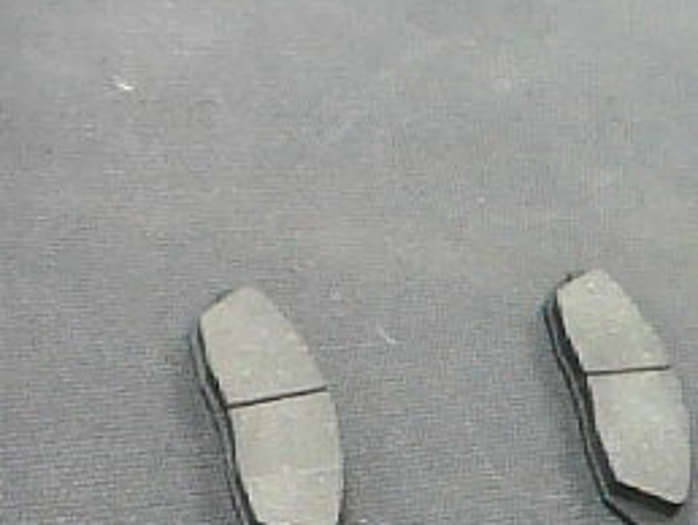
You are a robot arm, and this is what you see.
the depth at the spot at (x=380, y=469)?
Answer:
Roughly 424 mm
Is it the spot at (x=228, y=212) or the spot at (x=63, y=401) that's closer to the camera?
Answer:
The spot at (x=63, y=401)
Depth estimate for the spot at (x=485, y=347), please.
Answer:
Roughly 465 mm
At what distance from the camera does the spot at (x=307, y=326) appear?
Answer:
Roughly 464 mm
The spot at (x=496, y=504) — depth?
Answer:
Roughly 418 mm
